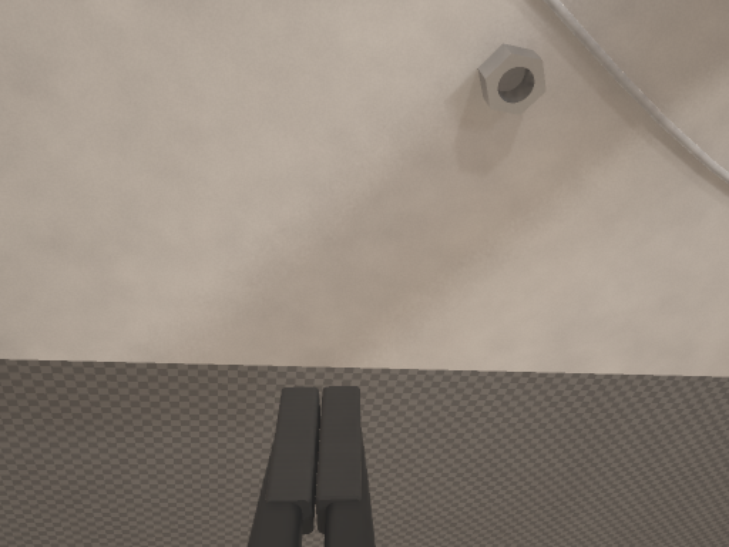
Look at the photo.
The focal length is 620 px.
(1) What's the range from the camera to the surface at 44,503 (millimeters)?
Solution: ~1531 millimeters
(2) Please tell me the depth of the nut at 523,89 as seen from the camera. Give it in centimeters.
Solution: ~21.2 centimeters
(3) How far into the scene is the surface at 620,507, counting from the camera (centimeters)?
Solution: ~184.3 centimeters
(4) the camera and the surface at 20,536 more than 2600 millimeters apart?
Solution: no
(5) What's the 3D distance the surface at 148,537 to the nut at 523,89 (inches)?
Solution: ~69.9 inches
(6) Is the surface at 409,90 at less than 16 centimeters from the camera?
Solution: no
